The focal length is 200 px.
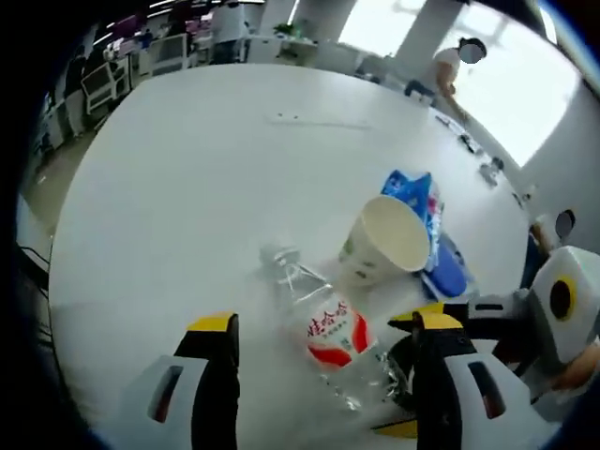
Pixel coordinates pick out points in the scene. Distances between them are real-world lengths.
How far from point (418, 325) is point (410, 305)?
0.140 m

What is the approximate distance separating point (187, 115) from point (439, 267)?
20.75 inches

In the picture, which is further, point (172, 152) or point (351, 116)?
point (351, 116)

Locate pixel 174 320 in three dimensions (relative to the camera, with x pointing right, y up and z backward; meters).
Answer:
(-0.134, -0.082, -0.135)

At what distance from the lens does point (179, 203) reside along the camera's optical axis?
195mm

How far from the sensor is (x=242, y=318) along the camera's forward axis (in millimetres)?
159

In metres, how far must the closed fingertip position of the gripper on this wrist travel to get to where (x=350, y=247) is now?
0.069

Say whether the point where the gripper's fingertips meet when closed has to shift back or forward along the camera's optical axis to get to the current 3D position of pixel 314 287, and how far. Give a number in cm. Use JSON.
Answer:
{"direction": "forward", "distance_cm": 2.6}

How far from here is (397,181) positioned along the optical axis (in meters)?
0.280

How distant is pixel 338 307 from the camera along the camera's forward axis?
0.446 ft

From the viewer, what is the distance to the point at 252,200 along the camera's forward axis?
22.9 centimetres

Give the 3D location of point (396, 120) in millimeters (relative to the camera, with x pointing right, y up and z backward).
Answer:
(256, 373, -560)

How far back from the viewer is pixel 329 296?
0.140 meters

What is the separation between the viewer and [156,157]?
216 millimetres

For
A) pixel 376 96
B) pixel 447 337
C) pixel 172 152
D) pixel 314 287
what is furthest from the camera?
pixel 376 96

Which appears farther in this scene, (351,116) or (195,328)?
(351,116)

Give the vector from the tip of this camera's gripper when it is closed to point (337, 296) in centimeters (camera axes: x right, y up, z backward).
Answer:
(1.6, 0.2, -1.8)

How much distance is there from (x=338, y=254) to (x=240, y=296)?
0.116 meters

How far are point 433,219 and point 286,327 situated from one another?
251 mm

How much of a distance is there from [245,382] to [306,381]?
0.055 meters

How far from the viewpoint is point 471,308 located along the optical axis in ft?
0.389

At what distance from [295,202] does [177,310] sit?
0.185m

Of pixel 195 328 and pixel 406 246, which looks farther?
pixel 406 246

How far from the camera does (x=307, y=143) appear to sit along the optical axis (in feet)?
1.054

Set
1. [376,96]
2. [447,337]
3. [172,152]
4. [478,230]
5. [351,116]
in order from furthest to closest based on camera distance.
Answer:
[376,96], [351,116], [478,230], [172,152], [447,337]

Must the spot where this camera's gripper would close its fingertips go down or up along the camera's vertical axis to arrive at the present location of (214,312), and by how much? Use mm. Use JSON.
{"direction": "down", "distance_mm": 24}

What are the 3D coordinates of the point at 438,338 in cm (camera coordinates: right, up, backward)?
(5.7, -5.1, -7.3)
